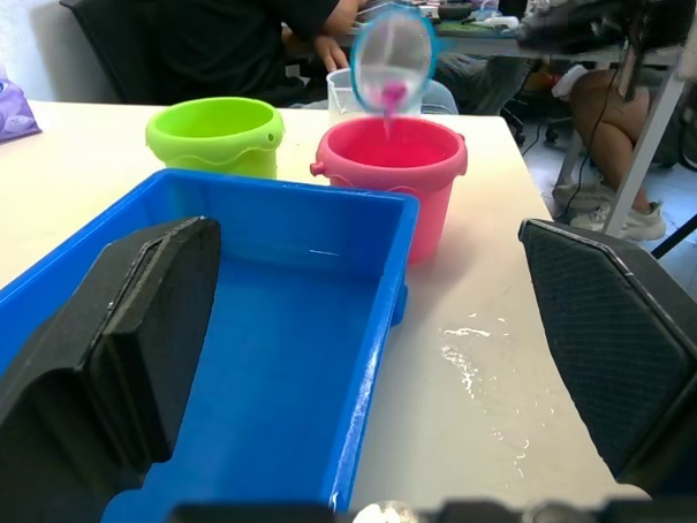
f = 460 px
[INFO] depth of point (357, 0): 102.2cm
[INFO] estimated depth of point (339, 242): 32.1cm
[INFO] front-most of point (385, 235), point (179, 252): point (179, 252)
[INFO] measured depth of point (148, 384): 6.1cm
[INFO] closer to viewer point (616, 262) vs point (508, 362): point (616, 262)
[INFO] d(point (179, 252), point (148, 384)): 2.1cm
